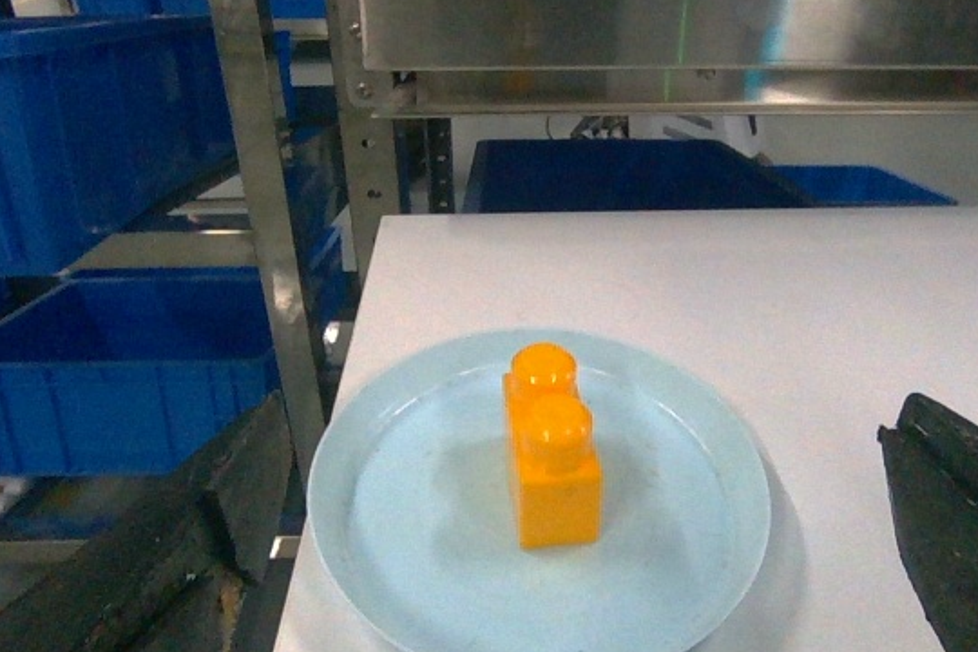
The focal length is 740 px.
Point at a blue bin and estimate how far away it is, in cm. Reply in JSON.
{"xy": [89, 395], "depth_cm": 89.1}
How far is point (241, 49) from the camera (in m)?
0.569
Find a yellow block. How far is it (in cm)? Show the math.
Location: (555, 468)
Edge pixels: (543, 343), (562, 545)
Apparent span = √((562 - 543)² + (545 - 343)²) = 203 px
Actual span ≈ 7.7 cm
Distance = focal length · actual span / apparent span = 740 · 7.7 / 203 = 28.1 cm
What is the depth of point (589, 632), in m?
0.248
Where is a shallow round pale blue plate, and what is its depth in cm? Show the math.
Location: (410, 513)
Edge pixels: (310, 507), (768, 507)
Apparent span = 768 - 310 = 458 px
Actual span ≈ 17.4 cm
Distance = focal length · actual span / apparent span = 740 · 17.4 / 458 = 28.1 cm
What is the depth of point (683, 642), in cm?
23.0
